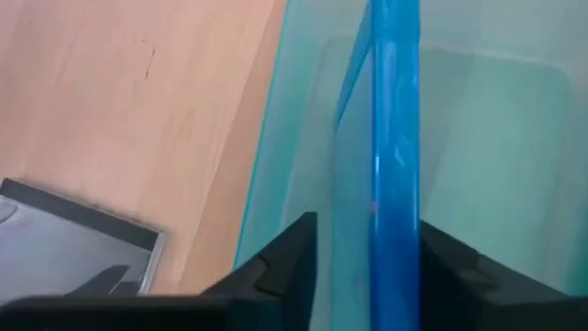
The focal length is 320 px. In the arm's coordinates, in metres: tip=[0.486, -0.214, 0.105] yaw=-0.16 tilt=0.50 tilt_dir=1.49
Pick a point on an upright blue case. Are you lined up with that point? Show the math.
Upright blue case: at (395, 147)
Spot straight below the gripper: (351, 230)
Offset right in the picture ≈ 0.008 m
Offset up in the picture ≈ 0.021 m
Picture right, in the arm's axes = (cos(yaw), sin(yaw)) = (cos(-0.16), sin(-0.16)) = (0.987, -0.159)
Picture up, in the arm's axes = (-sin(yaw), cos(yaw)) = (0.159, 0.987)
Move = offset right × picture right + offset up × picture up = 0.008 × (0.987, -0.159) + 0.021 × (0.159, 0.987) = (0.011, 0.019) m
Target = tip + move = (0.486, -0.214) + (0.011, 0.019) = (0.497, -0.195) m
Distance to move = √(0.011² + 0.019²) = 0.022 m
Lined up (within 0.02 m)? 0.022 ≥ 0.02, so no
